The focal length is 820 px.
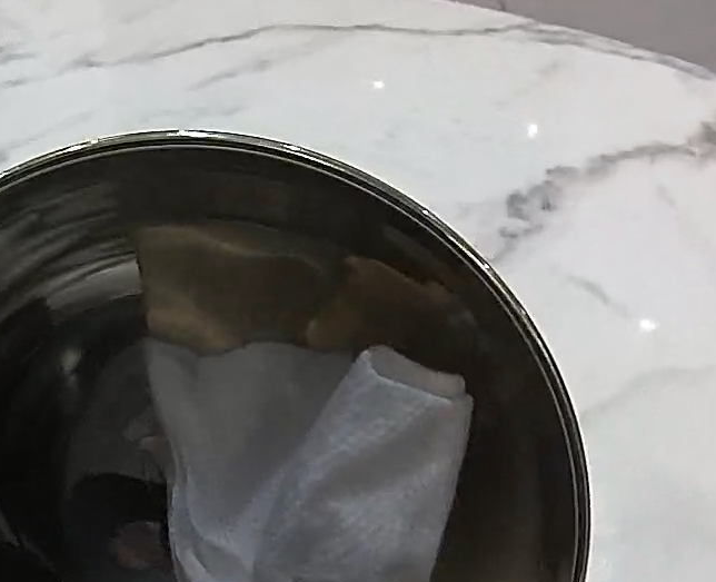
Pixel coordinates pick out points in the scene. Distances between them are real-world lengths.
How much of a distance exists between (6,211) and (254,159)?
0.113ft

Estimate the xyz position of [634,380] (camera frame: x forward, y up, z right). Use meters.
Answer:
(0.262, -0.026, 0.090)

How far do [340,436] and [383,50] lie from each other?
14.27 inches

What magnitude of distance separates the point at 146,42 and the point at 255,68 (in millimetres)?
80

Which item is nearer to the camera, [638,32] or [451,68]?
[451,68]

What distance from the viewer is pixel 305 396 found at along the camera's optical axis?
137mm

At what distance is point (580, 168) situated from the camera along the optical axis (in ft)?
1.192

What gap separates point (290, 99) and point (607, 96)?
0.543ft

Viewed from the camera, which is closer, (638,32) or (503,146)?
(503,146)

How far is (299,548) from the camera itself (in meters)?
0.134

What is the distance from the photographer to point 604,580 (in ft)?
0.668

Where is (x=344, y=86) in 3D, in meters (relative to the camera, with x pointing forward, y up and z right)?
(0.419, 0.105, -0.006)

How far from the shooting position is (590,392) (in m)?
0.257

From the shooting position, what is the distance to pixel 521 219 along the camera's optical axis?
12.94 inches

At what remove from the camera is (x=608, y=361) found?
268 mm

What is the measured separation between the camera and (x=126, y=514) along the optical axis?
0.493ft

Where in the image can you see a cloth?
[297, 475]

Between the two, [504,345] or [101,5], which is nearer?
[504,345]
